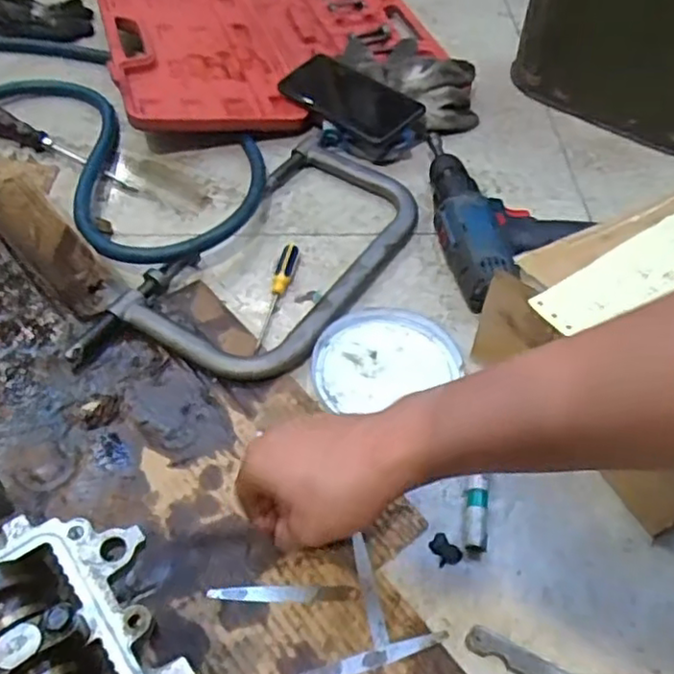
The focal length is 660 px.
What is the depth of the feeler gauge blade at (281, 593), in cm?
43.2
